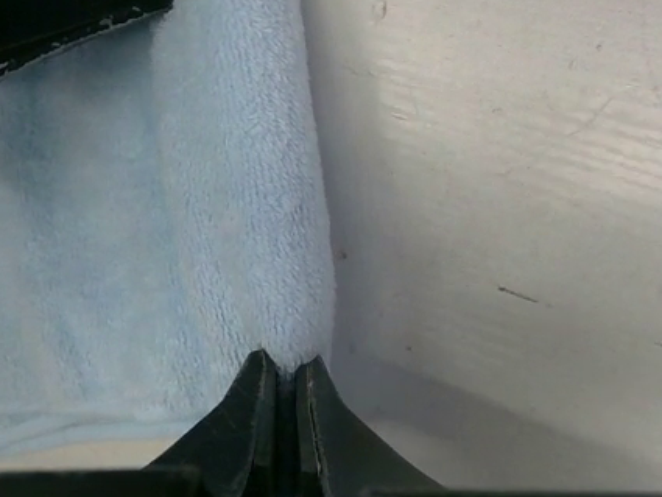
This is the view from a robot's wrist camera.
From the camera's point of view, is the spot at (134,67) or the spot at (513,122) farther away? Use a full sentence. For the spot at (513,122) versus the spot at (134,67), the deeper object is the spot at (134,67).
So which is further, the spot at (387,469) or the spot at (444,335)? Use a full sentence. Between the spot at (387,469) and the spot at (444,335), the object deeper in the scene is the spot at (444,335).
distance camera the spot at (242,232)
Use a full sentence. Measured from the camera, the spot at (242,232) is 155 mm away.
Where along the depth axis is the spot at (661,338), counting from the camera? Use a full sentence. The range from the camera to the spot at (661,338) is 143 mm.
